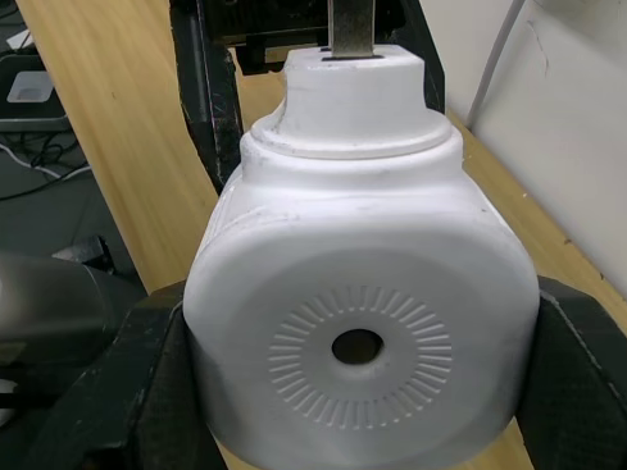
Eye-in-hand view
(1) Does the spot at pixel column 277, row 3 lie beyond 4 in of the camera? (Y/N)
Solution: Y
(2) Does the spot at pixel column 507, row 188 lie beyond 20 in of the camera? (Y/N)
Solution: N
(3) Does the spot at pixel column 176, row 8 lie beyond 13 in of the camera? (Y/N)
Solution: N
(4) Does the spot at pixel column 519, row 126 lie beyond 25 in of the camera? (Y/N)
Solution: N
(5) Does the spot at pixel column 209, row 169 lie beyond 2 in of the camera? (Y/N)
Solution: Y
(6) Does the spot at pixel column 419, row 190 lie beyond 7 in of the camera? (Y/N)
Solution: N
